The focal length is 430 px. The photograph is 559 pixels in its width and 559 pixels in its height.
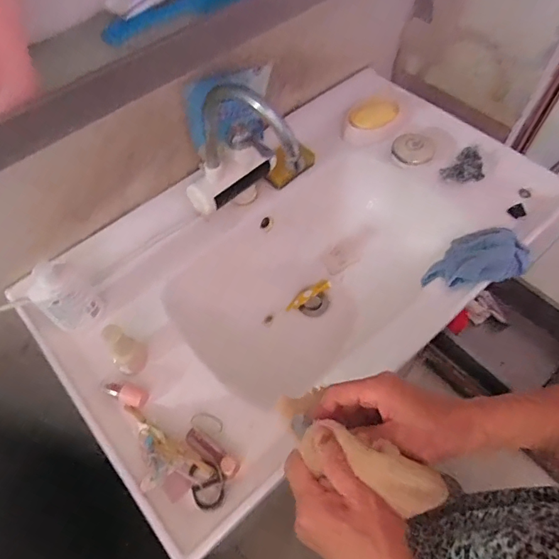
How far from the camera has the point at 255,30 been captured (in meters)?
0.531

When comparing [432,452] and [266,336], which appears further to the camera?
[266,336]

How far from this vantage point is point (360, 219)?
81.7cm

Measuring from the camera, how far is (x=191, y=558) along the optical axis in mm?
456

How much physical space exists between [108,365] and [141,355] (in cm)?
5.6

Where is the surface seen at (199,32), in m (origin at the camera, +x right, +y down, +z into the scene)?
(-0.088, -0.269, 0.469)

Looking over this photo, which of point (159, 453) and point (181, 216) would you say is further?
point (181, 216)

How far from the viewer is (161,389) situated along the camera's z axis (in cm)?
57.7

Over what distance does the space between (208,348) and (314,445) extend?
38.4cm

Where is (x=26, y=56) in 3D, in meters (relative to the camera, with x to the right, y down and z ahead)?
(-0.232, -0.203, 0.386)

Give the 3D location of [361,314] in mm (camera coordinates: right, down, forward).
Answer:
(147, 64, 785)

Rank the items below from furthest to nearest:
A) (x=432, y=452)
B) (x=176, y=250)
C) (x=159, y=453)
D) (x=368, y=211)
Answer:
(x=368, y=211)
(x=176, y=250)
(x=159, y=453)
(x=432, y=452)

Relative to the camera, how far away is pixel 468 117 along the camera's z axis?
881 mm

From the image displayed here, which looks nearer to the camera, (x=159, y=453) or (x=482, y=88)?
(x=159, y=453)

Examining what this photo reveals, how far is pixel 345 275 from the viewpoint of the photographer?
0.814 metres

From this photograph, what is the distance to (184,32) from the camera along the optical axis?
46.1 centimetres

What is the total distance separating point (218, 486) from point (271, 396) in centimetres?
21.2

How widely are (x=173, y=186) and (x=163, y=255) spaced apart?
0.117 meters

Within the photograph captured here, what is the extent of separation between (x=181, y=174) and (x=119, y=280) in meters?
0.202

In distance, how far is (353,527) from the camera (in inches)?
12.54

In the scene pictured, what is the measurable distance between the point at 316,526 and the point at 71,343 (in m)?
0.433

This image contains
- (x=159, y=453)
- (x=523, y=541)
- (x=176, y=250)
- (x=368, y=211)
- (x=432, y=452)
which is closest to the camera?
(x=432, y=452)

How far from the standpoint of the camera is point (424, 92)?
91.2cm
